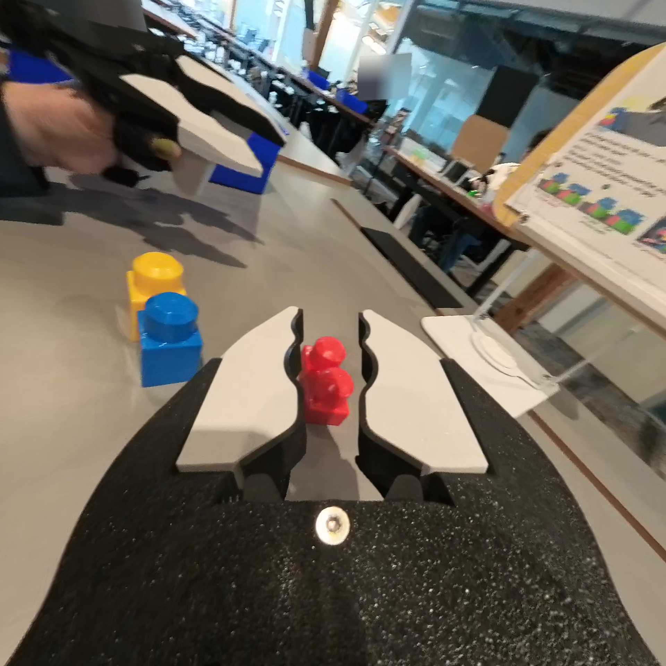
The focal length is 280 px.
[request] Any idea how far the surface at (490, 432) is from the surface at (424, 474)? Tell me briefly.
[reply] Roughly 2.1 cm.
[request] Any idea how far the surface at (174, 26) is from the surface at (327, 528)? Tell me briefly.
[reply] Roughly 319.0 cm.
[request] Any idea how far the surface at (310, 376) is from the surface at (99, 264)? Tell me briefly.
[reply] Roughly 19.6 cm.
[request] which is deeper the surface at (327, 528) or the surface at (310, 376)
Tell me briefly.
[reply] It would be the surface at (310, 376).
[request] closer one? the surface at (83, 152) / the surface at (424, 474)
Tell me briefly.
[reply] The surface at (424, 474) is the nearer one.
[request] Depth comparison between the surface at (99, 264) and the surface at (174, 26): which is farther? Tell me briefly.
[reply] The surface at (174, 26) is more distant.
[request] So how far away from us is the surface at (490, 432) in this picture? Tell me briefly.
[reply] It's 6.9 cm away.
